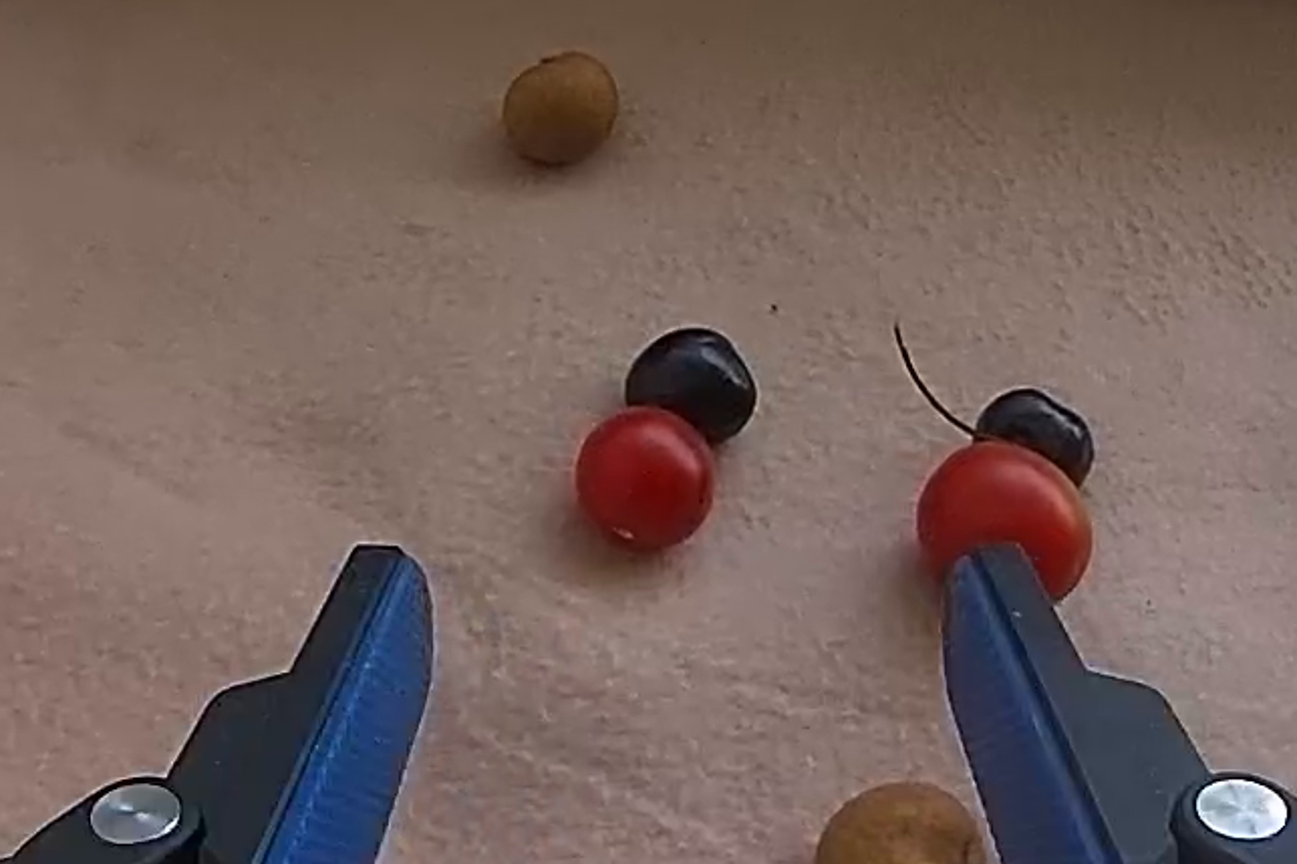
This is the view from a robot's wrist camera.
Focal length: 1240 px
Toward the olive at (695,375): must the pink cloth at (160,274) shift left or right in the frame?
right

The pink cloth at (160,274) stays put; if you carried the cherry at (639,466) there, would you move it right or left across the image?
left

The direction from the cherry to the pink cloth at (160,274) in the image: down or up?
up

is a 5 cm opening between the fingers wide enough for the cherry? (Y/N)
Y

